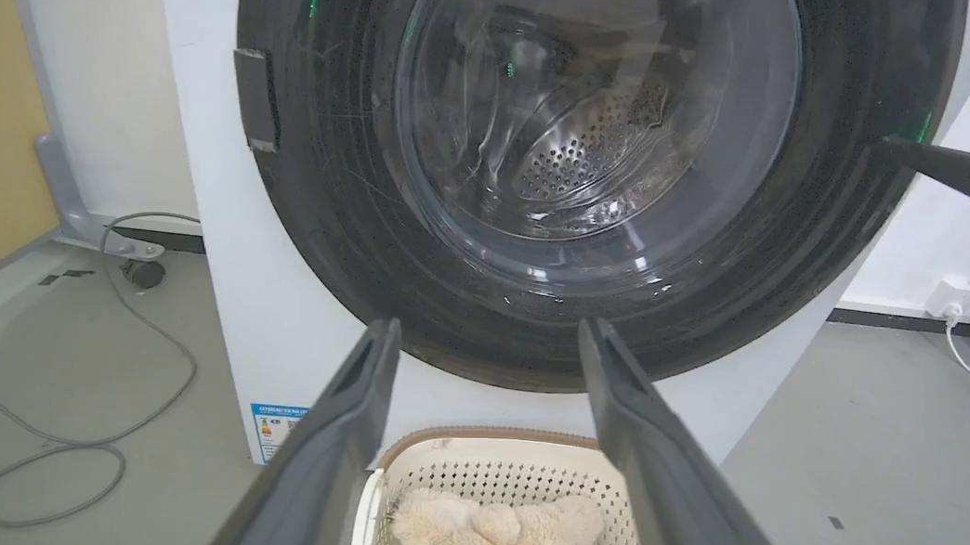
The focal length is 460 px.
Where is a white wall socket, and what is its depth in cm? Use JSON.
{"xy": [954, 290], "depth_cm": 110.8}
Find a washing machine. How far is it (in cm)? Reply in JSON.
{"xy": [504, 160], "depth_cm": 41.1}
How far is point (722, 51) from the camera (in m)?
0.354
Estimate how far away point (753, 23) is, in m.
0.326
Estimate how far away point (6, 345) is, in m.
0.669
